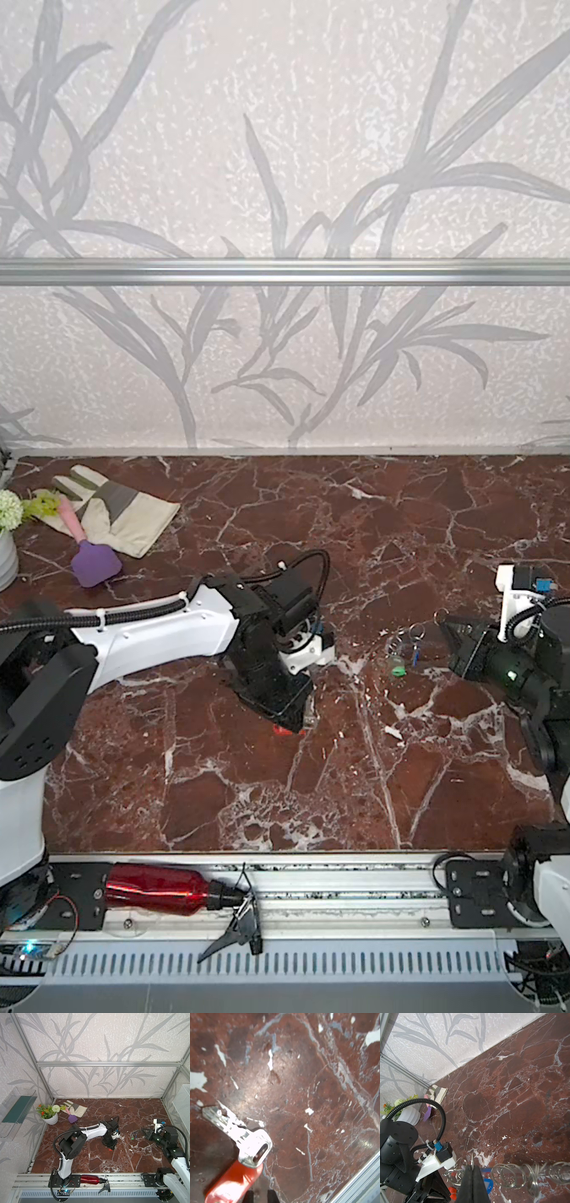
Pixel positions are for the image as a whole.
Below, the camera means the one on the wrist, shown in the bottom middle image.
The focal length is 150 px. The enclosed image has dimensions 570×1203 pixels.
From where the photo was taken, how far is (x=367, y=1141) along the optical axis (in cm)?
19.2

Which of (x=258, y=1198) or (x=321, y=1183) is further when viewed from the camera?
(x=321, y=1183)

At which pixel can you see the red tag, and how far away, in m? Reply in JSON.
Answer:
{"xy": [229, 1189], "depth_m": 0.093}

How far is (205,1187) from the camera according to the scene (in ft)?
0.293

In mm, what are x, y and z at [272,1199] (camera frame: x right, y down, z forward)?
(-7, 48, 81)

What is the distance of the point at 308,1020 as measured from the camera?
8.9 centimetres

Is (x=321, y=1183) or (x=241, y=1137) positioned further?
(x=321, y=1183)

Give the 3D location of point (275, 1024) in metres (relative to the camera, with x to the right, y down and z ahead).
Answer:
(-0.005, -0.041, 0.079)

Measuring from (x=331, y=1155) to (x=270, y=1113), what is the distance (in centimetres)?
9.5

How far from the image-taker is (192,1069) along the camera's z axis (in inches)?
2.50

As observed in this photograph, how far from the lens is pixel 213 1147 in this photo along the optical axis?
0.083 meters

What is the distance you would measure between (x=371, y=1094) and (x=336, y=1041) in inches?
2.88

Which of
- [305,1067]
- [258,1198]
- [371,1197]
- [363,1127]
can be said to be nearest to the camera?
[305,1067]

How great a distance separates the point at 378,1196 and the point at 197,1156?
13.80 inches

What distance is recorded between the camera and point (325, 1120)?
0.435ft

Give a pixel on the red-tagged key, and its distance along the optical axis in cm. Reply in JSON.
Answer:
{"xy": [244, 1143], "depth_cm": 9.3}

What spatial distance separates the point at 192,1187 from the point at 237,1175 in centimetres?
3.0

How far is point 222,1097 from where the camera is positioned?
0.248ft

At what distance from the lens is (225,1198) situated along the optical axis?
9.3cm
